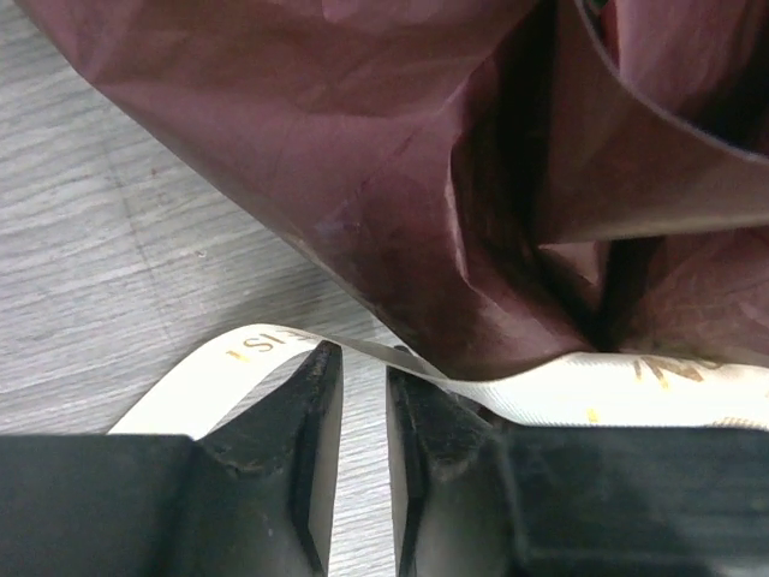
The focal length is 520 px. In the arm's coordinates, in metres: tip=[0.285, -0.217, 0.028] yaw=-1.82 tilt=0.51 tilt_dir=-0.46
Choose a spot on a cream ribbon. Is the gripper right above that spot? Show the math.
Cream ribbon: at (594, 390)
Going straight down, the gripper lands at: (356, 334)
Error right in the image ≈ 0.036 m
Error up in the image ≈ 0.021 m, ignoring height (the point only appears below the landing spot because of the viewpoint)
Image right, in the arm's axes = (cos(yaw), sin(yaw)) = (cos(-1.82), sin(-1.82)) = (-0.247, -0.969)
Image up, in the arm's axes = (-sin(yaw), cos(yaw)) = (0.969, -0.247)
Move = error right * image right + error up * image up = 0.036 * (-0.247, -0.969) + 0.021 * (0.969, -0.247) = (0.011, -0.040) m
Target = tip + move = (0.285, -0.217) + (0.011, -0.040) = (0.296, -0.257) m
Distance to move = sqrt(0.011^2 + (-0.040)^2) = 0.041 m
Lined up (within 0.02 m)? 0.041 >= 0.02, so no
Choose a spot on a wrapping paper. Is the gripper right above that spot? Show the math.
Wrapping paper: at (524, 159)
Going straight down, the gripper lands at: (356, 334)
Error right in the image ≈ 0.022 m
Error up in the image ≈ 0.060 m
Image right, in the arm's axes = (cos(yaw), sin(yaw)) = (cos(-1.82), sin(-1.82)) = (-0.247, -0.969)
Image up, in the arm's axes = (-sin(yaw), cos(yaw)) = (0.969, -0.247)
Move = error right * image right + error up * image up = 0.022 * (-0.247, -0.969) + 0.060 * (0.969, -0.247) = (0.053, -0.036) m
Target = tip + move = (0.285, -0.217) + (0.053, -0.036) = (0.338, -0.253) m
Distance to move = sqrt(0.053^2 + (-0.036)^2) = 0.064 m
Lined up (within 0.02 m)? 0.064 >= 0.02, so no
